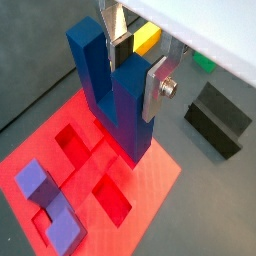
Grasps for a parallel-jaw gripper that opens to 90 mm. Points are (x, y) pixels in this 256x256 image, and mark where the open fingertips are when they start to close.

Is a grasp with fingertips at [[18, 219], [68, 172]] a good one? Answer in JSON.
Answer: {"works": true}

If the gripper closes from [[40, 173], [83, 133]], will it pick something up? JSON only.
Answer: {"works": false, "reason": "finger_hits_object"}

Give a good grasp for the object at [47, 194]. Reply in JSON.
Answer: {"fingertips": [[13, 211], [64, 163]]}

